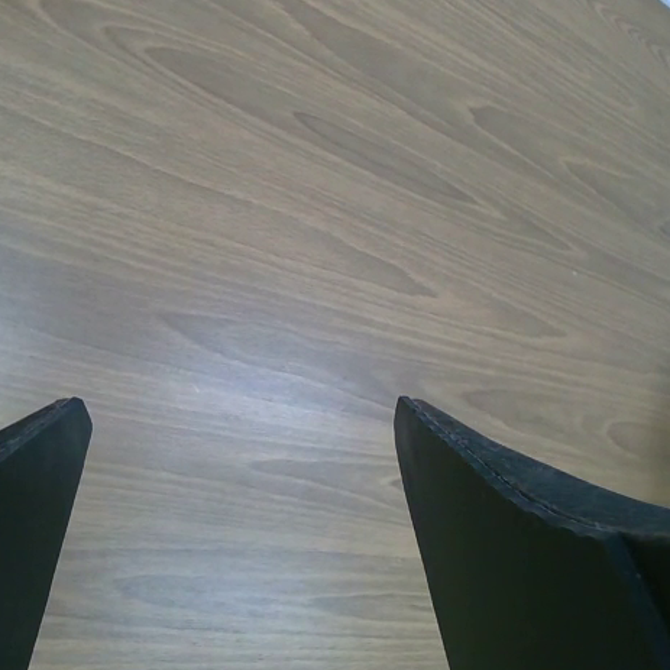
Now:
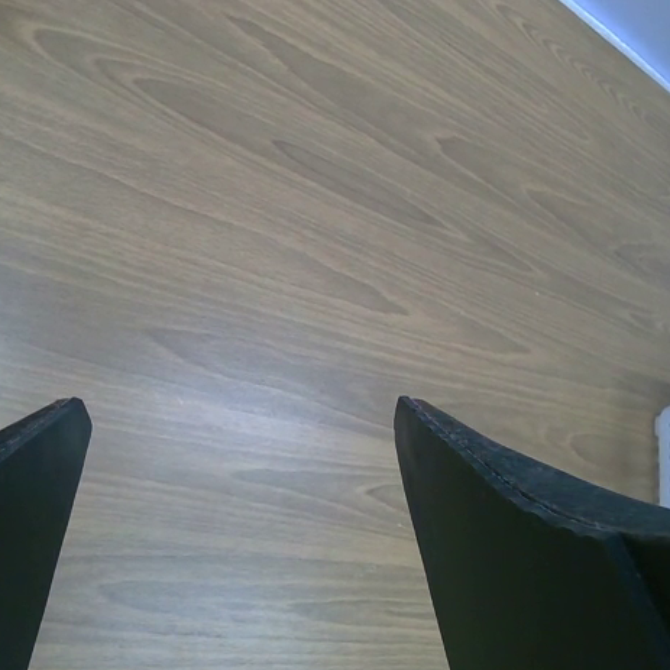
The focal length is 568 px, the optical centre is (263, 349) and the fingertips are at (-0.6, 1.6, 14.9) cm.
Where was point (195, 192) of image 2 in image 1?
[211, 169]
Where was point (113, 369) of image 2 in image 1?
[126, 356]
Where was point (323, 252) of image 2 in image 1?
[347, 231]
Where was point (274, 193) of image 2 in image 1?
[295, 168]
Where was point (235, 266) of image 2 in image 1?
[253, 247]
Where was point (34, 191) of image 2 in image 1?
[41, 169]
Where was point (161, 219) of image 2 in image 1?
[175, 197]
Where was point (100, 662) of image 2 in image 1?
[115, 657]
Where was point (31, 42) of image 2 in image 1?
[36, 10]
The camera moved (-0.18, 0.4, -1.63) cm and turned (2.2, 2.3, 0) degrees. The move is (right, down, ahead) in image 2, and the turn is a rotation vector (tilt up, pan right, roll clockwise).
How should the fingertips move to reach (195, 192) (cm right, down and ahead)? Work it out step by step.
Match in image 1: (211, 169)
Lens distortion: small
Without the rotation = (211, 169) rotated by (-2.2, -2.3, 0) degrees = (189, 192)
Shift in x = 189 - 195 = -6 px, too small to triangulate
Depth by eye: about 34.0 cm
Right of the camera = (x - centre x) * depth / focal length = (195 - 263) * 34.0 / 568 = -4.1 cm
Down from the camera = (y - centre y) * depth / focal length = (192 - 349) * 34.0 / 568 = -9.4 cm
From the fingertips = (right, down, depth) - fingertips = (-4.1, -9.4, 34.0) - (-0.6, 1.6, 14.9) = (-3.5, -11.0, 19.1) cm
Between the fingers? no
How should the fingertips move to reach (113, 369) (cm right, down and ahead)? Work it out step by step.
Match in image 1: (126, 356)
Lens distortion: small
Without the rotation = (126, 356) rotated by (-2.2, -2.3, 0) degrees = (101, 378)
Shift in x = 101 - 113 = -12 px
Pixels from centre = 101 - 263 = -162 px
Depth = (focal length * move right - pixels from centre * move ahead) / shift = (568 * (-0.18) - (-162) * (-1.63)) / (-12) = (-102.24 - 264.06) / (-12) = -366.3 / (-12) = 30.5 cm
Right of the camera = (x - centre x) * depth / focal length = (113 - 263) * 30.5 / 568 = -8.1 cm
Down from the camera = (y - centre y) * depth / focal length = (369 - 349) * 30.5 / 568 = 1.1 cm
From the fingertips = (right, down, depth) - fingertips = (-8.1, 1.1, 30.5) - (-0.6, 1.6, 14.9) = (-7.5, -0.5, 15.6) cm
Between the fingers? no
